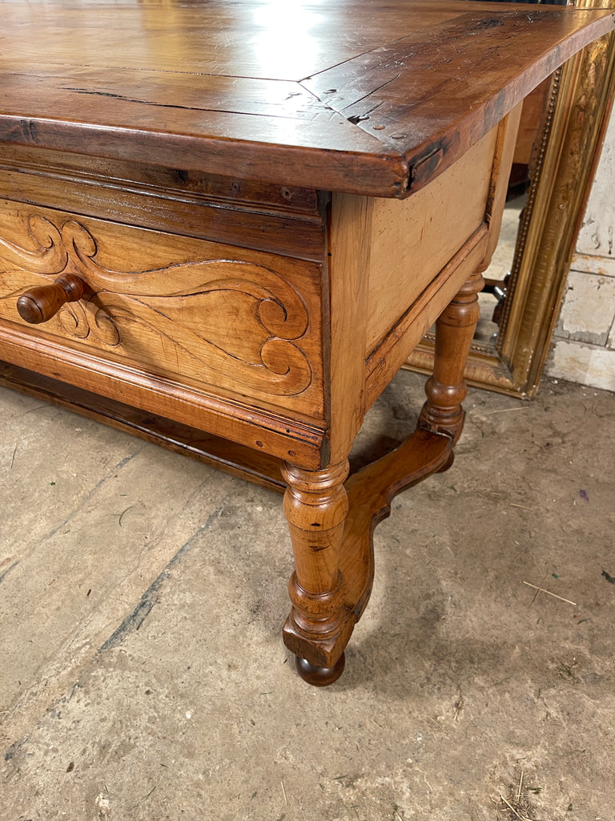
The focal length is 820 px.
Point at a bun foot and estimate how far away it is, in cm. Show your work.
Position in the image: (319, 673)
Edge pixels: (297, 671), (343, 672)
Size in pixels = sqrt((343 - 297)^2 + (672 - 671)^2) = 46 px
Real size ≈ 7.6 cm
Depth = focal length * real size / size in pixels = 820 * 7.6 / 46 = 135.5 cm
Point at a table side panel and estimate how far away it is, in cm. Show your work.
Position in the image: (424, 235)
Edge pixels: (365, 353), (496, 128)
Size in pixels = sqrt((496 - 365)^2 + (353 - 128)^2) = 260 px
Real size ≈ 36.8 cm
Depth = focal length * real size / size in pixels = 820 * 36.8 / 260 = 116.1 cm
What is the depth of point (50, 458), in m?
1.879
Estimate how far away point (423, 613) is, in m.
1.494
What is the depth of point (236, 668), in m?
1.411
